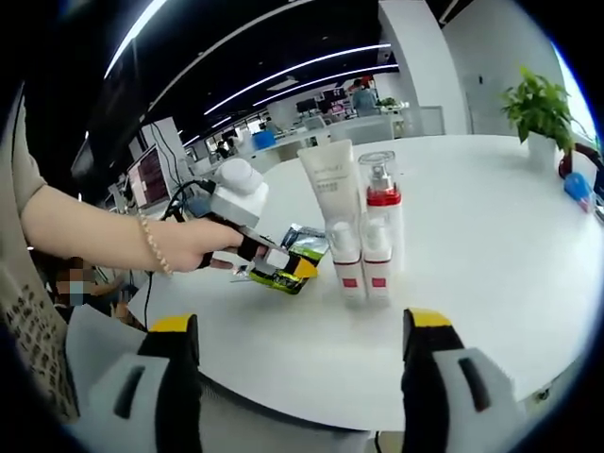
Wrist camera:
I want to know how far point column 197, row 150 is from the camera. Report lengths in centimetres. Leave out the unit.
471.3
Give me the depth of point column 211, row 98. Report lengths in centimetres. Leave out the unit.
368.9
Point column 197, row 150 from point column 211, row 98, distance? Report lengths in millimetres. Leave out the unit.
1578
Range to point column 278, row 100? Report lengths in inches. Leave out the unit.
186.9
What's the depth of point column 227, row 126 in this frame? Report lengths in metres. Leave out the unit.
4.764
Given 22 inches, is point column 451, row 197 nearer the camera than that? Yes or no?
Yes
